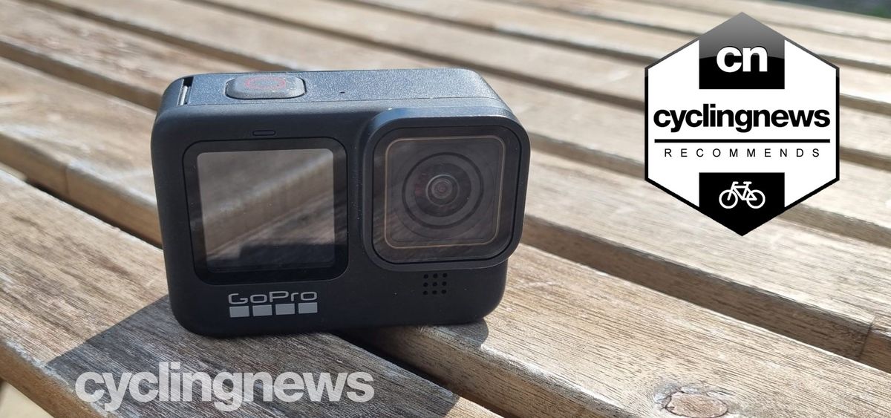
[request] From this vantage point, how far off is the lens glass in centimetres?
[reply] 24.6 centimetres
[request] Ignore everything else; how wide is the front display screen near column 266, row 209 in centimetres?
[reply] 3.0 centimetres
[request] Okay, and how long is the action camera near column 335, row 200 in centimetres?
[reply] 7.0 centimetres
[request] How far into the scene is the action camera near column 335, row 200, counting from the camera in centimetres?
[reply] 24.6 centimetres
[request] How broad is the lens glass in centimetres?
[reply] 2.7 centimetres
